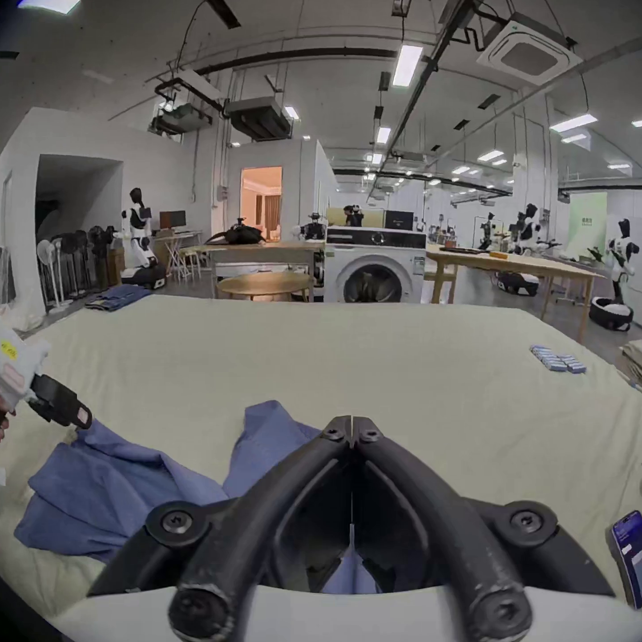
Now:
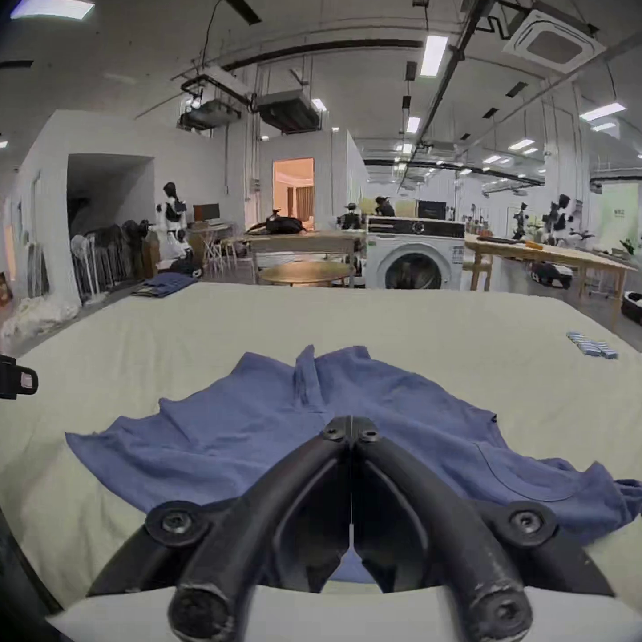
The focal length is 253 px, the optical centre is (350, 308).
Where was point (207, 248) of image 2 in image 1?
[172, 256]
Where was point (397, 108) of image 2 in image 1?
[369, 118]
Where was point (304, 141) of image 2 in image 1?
[273, 149]
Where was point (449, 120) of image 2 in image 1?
[419, 131]
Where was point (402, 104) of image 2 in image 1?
[374, 114]
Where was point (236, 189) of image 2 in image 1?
[204, 196]
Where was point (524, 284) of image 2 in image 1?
[490, 293]
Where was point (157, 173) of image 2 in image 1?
[125, 177]
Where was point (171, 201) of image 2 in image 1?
[136, 208]
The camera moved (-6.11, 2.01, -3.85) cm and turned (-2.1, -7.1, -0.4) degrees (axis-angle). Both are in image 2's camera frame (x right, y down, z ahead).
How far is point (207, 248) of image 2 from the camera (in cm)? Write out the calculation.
Match in image 1: (172, 256)
Lens distortion: too large to triangulate
Depth ≈ 411.3 cm
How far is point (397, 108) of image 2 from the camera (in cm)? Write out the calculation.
Match in image 1: (369, 118)
Lens distortion: too large to triangulate
Depth ≈ 647.1 cm
